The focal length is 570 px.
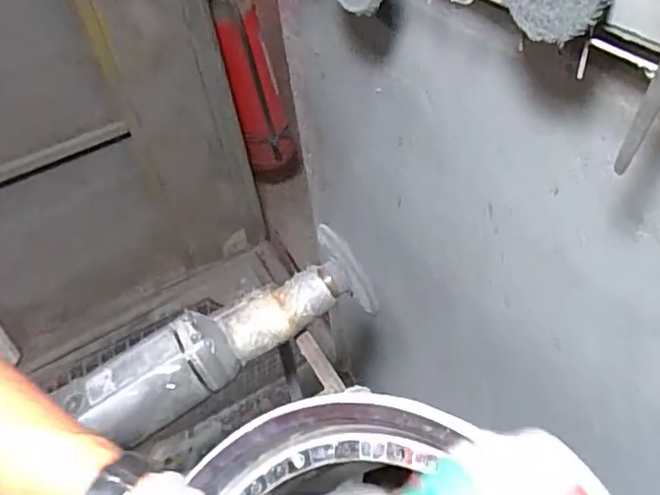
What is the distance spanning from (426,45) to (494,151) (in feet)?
0.45

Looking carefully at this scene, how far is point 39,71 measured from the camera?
1.18m

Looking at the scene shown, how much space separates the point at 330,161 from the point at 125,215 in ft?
2.52

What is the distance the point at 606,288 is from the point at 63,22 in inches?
44.81

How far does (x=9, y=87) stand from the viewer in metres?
1.18

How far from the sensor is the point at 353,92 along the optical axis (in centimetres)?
80.0

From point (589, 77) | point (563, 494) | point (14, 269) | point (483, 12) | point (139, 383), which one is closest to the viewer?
point (563, 494)

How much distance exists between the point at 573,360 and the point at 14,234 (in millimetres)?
1354

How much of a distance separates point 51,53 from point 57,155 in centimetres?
23.7

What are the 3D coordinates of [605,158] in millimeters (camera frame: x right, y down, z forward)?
(234, -77, 466)

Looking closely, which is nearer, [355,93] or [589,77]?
[589,77]

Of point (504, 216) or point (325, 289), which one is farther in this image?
point (325, 289)

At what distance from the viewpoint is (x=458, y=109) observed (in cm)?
61.2

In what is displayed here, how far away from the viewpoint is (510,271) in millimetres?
674

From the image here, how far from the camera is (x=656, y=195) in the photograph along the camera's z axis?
43.8 cm

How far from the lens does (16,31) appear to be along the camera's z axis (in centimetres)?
112.4

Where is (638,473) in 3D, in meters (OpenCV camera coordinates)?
(0.337, 0.240, 0.645)

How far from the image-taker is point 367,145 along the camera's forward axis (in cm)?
83.7

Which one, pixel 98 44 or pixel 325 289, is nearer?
pixel 325 289

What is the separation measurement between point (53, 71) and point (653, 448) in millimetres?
1238

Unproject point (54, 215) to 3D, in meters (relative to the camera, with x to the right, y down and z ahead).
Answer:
(-0.695, -0.093, 1.478)

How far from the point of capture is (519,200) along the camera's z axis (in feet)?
1.96

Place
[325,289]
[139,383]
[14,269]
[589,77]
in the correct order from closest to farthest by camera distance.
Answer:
[589,77]
[139,383]
[325,289]
[14,269]
